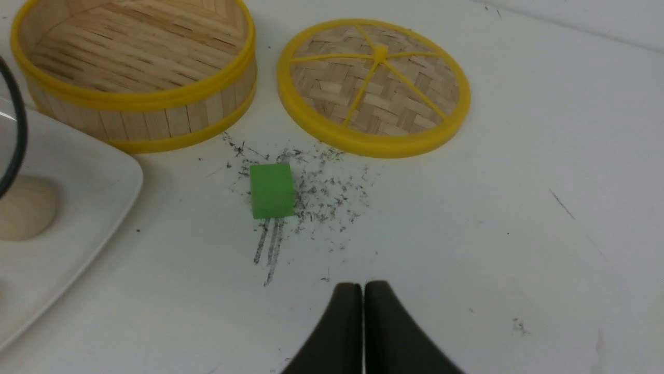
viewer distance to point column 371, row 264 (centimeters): 39.7
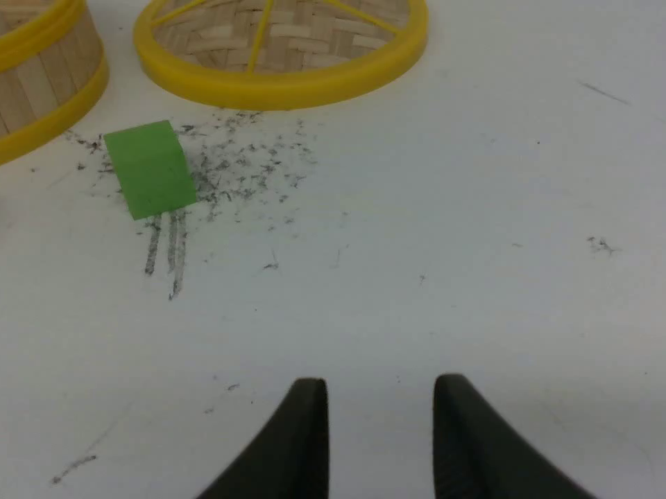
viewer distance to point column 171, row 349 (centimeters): 27.0
